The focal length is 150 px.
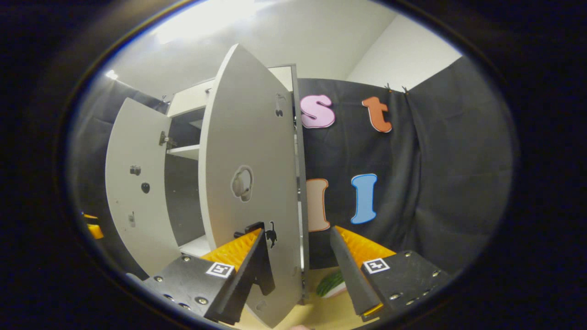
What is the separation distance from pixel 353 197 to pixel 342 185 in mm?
96

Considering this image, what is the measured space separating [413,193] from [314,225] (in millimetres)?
662

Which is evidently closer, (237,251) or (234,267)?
(234,267)

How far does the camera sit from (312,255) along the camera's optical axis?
2.245ft

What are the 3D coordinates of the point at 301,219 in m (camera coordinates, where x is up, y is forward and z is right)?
(-0.145, 0.350, 0.019)

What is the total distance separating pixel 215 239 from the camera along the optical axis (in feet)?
0.382

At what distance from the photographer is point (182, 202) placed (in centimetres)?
47.3

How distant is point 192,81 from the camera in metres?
1.294

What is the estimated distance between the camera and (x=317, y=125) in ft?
2.332

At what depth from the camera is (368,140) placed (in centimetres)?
71.3

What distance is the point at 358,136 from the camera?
71.3cm

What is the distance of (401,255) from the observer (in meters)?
0.062

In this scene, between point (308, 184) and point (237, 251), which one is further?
point (308, 184)

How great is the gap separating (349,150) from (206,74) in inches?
77.99

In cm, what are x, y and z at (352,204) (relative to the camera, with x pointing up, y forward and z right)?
(-21.0, 70.2, 30.7)

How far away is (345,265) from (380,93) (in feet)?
3.504

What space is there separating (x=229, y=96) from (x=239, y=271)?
206mm

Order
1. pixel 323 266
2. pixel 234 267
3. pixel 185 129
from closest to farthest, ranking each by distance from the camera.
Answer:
pixel 234 267
pixel 185 129
pixel 323 266

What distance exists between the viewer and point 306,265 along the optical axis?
33.4cm

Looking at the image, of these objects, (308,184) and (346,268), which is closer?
(346,268)

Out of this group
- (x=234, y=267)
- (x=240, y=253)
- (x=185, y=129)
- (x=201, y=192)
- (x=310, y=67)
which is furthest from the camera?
(x=310, y=67)

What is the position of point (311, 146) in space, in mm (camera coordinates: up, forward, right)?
(123, 703, 86)

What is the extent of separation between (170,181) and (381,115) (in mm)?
1129
